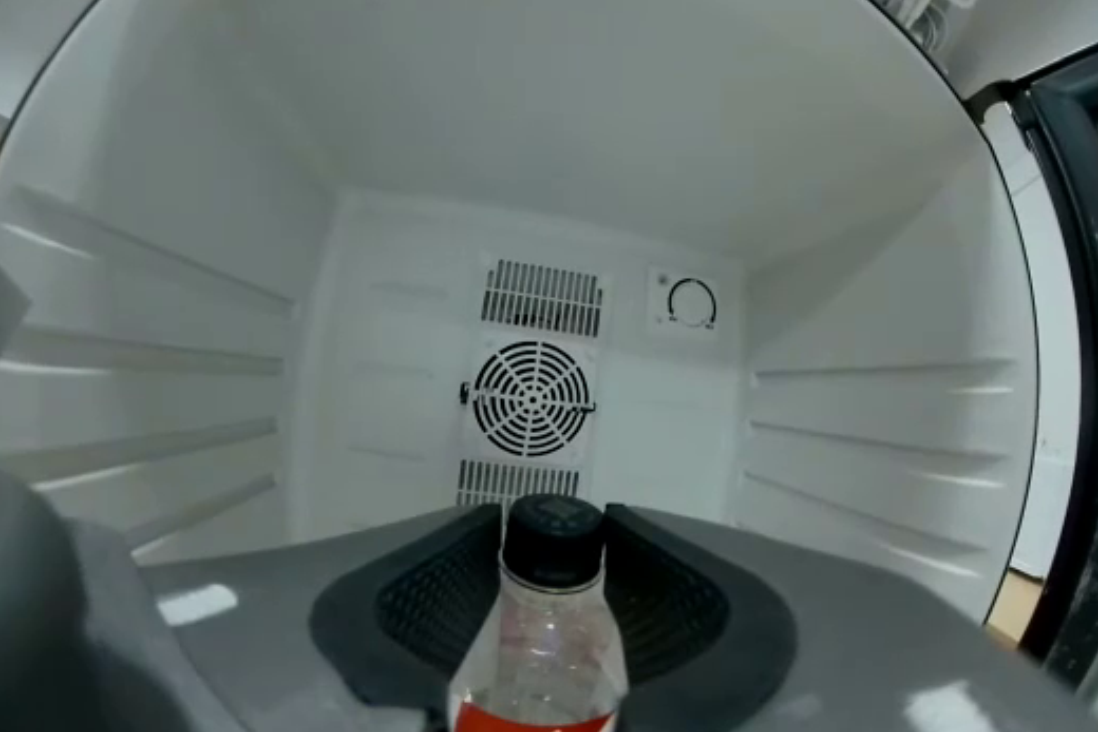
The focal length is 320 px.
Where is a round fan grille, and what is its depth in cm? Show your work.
Pixel: (531, 395)
Edges: (517, 343), (545, 455)
Size in pixels = sqrt((545 - 517)^2 + (455 - 343)^2) = 115 px
Physical size: about 8.5 cm
Distance = focal length * physical size / size in pixels = 320 * 8.5 / 115 = 23.7 cm
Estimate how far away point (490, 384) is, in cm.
22.4
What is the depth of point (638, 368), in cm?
23.9
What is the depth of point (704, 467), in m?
0.24
